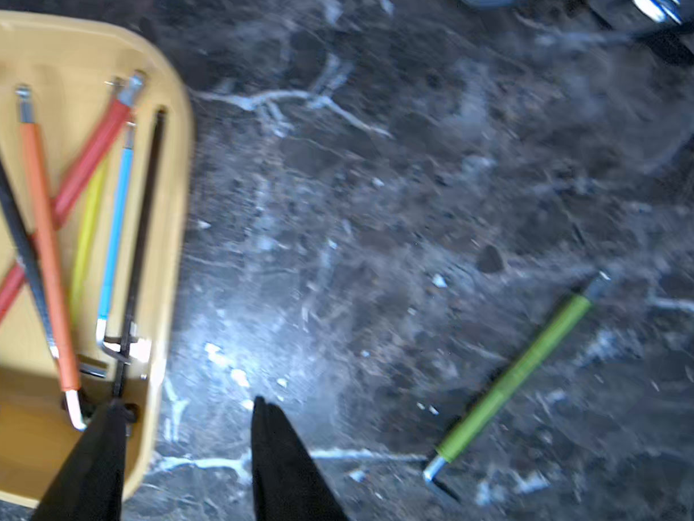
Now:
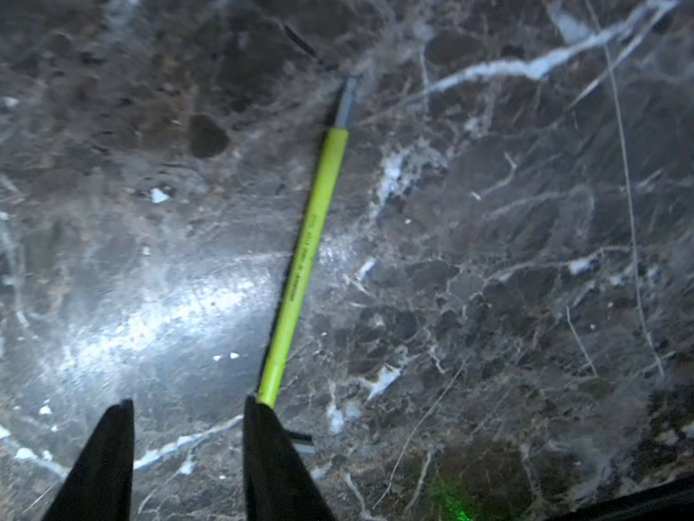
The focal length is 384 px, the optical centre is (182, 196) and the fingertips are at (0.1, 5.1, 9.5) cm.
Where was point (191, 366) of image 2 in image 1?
[399, 403]
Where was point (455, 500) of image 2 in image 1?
out of view
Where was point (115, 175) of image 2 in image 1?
[418, 255]
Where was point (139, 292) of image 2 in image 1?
[392, 335]
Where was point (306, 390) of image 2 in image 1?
[471, 461]
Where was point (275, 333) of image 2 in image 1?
[472, 410]
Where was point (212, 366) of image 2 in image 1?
[414, 410]
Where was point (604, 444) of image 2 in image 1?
out of view
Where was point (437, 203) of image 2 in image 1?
[625, 377]
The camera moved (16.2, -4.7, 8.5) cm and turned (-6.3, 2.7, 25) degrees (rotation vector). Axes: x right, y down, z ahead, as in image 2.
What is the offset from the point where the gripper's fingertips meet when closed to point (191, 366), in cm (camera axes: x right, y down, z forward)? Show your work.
Match in image 1: (399, 403)
Lens distortion: small
Corrected for the turn = (399, 403) rotated by (6.3, -2.7, -25) degrees = (422, 250)
Parallax in x = 422 − 191 = 231 px
Pixels from centre = 422 − 182 = 240 px
Depth = (focal length × move right − pixels from centre × move ahead) ÷ parallax = (384 × 16.2 − 240 × 8.5) ÷ 231 = (6220.8 − 2040) ÷ 231 = 4180.8 ÷ 231 = 18.1 cm
Right of the camera ≈ 0.4 cm
Down from the camera ≈ 7.5 cm
Offset = (right, down, depth) − fingertips = (0.4, 7.5, 18.1) − (0.1, 5.1, 9.5) = (0.3, 2.4, 8.6) cm
If I closed now, would that point be between the fingertips? no
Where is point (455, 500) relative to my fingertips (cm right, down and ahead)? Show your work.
Match in image 1: out of view, so can't triangulate
Estimated depth ≈ 19.8 cm
Right of the camera ≈ 14.2 cm
Down from the camera ≈ 14.7 cm
Offset = (right, down, depth) − fingertips = (14.2, 14.7, 19.8) − (0.1, 5.1, 9.5) = (14.1, 9.6, 10.3) cm
If I closed now, would that point be between the fingertips? no
